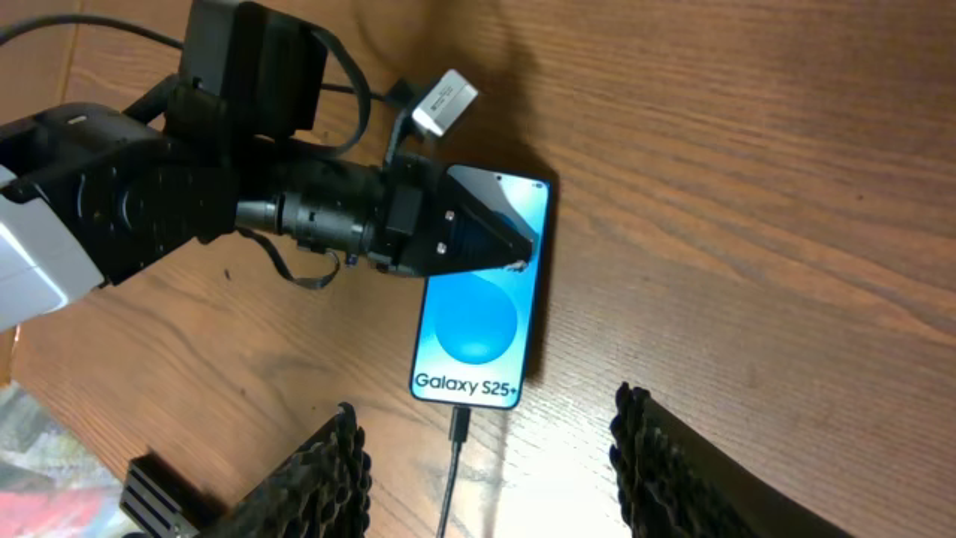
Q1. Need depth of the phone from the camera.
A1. roughly 324 mm

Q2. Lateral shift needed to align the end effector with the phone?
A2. right: 3 mm

